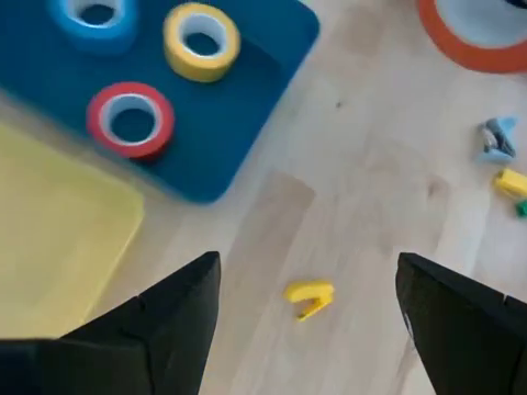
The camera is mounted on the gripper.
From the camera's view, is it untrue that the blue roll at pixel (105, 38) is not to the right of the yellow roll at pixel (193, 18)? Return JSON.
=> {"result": "no"}
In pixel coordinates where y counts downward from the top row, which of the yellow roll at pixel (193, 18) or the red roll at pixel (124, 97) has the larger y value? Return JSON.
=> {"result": "the red roll"}
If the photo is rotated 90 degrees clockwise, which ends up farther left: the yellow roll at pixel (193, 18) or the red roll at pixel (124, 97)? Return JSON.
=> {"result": "the red roll"}
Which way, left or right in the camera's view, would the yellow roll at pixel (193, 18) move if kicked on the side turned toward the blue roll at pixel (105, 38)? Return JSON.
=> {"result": "right"}
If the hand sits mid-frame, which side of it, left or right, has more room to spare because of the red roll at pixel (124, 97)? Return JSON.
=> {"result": "right"}
